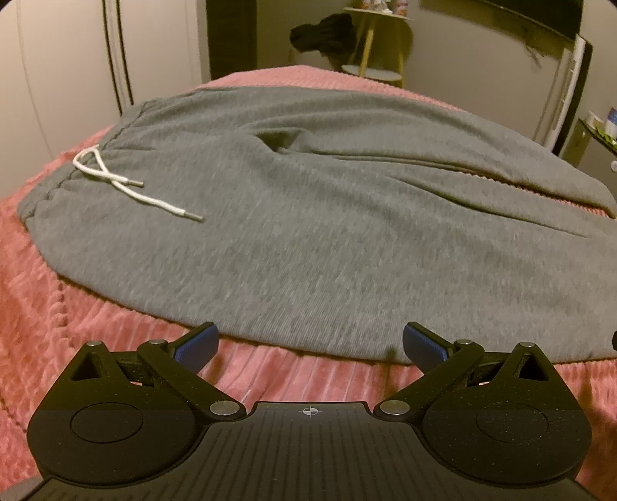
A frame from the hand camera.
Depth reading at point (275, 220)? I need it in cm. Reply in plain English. Roughly 21.8 cm from the viewpoint.
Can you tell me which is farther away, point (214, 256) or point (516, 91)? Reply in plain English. The farther one is point (516, 91).
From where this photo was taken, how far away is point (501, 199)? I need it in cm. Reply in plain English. I'd estimate 25.6 cm.
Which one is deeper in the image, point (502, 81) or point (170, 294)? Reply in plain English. I'd go with point (502, 81).
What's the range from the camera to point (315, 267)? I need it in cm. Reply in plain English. About 19.0 cm from the camera.
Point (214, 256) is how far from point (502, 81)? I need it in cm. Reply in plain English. About 192.6 cm, straight-line.
